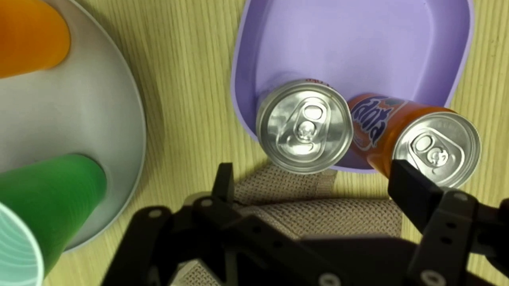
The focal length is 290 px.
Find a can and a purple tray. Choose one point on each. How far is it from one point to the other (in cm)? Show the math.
Can: at (304, 129), depth ≈ 17.4 cm
Purple tray: at (386, 47), depth ≈ 26.5 cm
Difference in the image plane ≈ 11.9 cm
Depth difference = 26.5 - 17.4 = 9.1 cm
Straight-line distance = sqrt(difference in the image plane^2 + depth difference^2) = sqrt(11.9^2 + 9.1^2) = 15.0 cm
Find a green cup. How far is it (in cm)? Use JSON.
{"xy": [52, 190], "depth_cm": 19.9}
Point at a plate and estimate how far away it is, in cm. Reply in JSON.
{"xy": [71, 107], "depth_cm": 26.3}
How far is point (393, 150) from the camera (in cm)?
18.4
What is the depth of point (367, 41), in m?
0.263
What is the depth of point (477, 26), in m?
0.264
